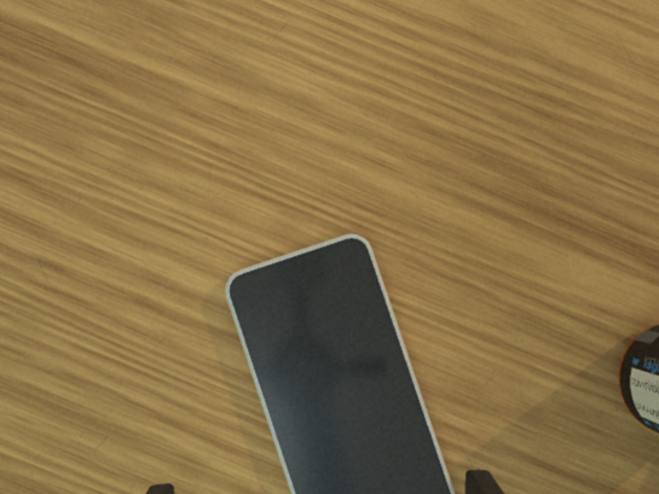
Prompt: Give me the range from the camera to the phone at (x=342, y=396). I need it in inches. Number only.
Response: 7.9

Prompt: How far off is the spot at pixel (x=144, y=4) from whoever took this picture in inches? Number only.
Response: 8.3

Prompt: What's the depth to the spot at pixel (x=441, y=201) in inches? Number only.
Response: 8.5

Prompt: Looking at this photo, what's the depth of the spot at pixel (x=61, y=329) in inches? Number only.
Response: 7.9

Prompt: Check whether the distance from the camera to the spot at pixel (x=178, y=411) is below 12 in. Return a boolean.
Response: True

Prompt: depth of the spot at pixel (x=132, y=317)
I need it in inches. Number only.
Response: 8.0

